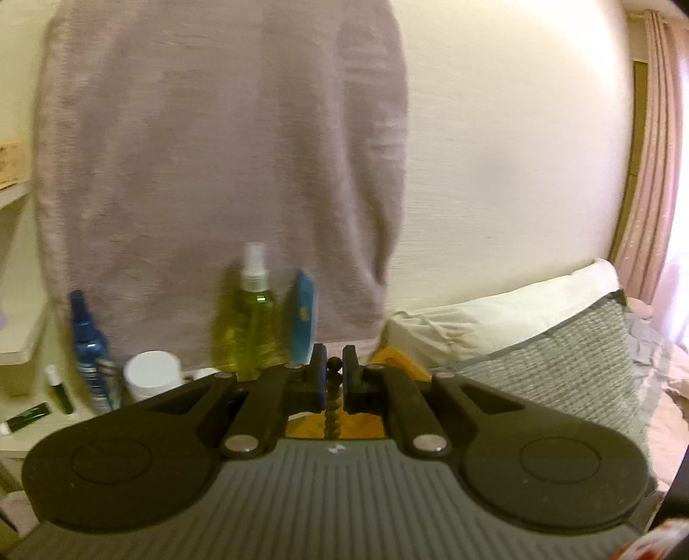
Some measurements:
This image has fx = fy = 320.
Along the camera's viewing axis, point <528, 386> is 0.373 m out.
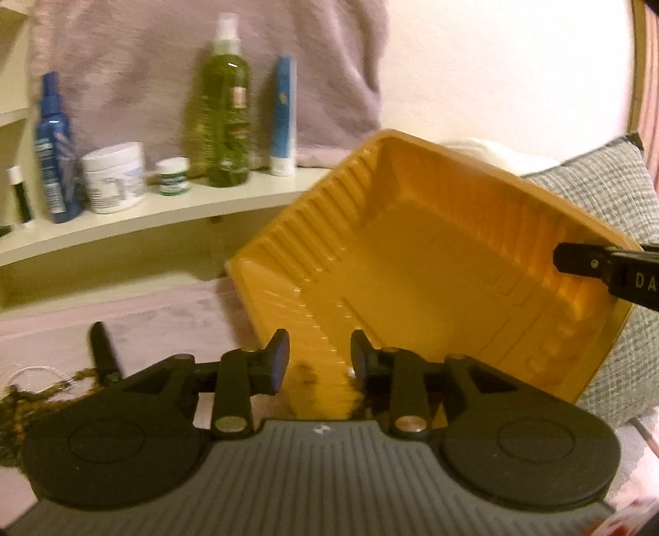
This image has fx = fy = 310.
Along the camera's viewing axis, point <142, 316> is 0.253 m out.
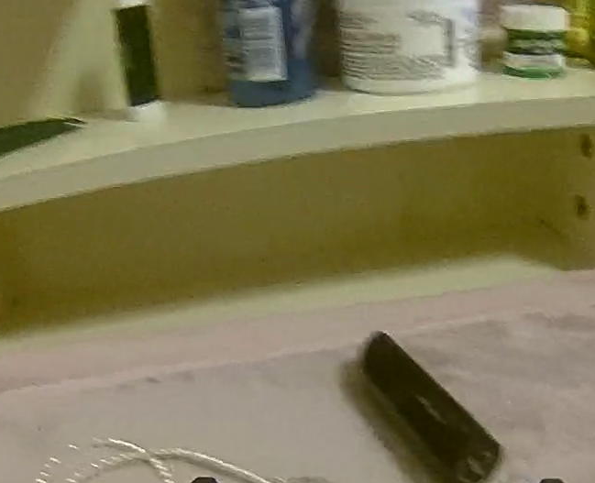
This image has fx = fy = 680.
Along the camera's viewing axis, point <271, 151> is 0.260 m out.
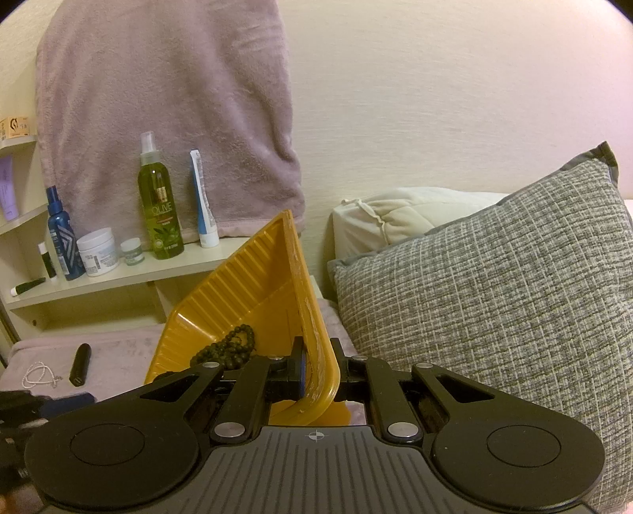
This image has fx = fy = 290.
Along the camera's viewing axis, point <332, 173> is 0.466 m out.
